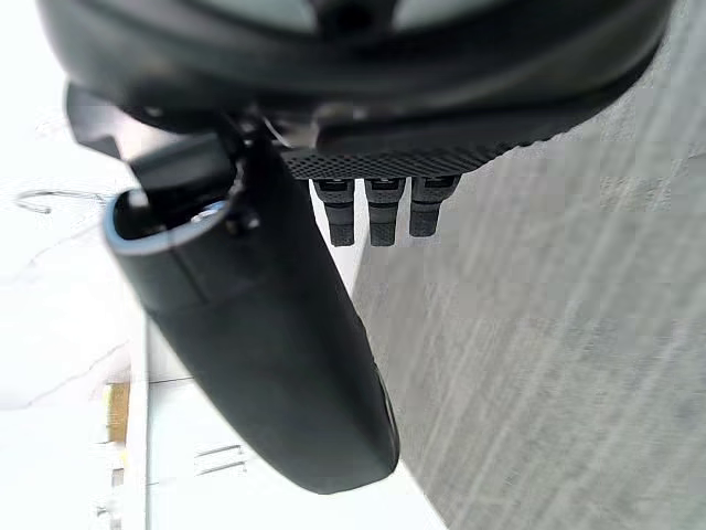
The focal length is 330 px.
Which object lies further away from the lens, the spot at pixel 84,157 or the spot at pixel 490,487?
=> The spot at pixel 84,157.
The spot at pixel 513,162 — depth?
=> 29.3 inches.
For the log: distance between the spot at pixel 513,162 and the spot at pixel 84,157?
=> 56.0 inches.
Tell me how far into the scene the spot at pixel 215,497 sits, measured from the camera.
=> 31.4 inches.
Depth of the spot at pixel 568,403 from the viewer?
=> 25.0 inches.
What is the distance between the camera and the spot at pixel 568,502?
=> 24.6 inches.
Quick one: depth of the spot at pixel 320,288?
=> 2.2 inches.
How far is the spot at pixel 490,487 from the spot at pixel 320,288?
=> 36.6 inches.
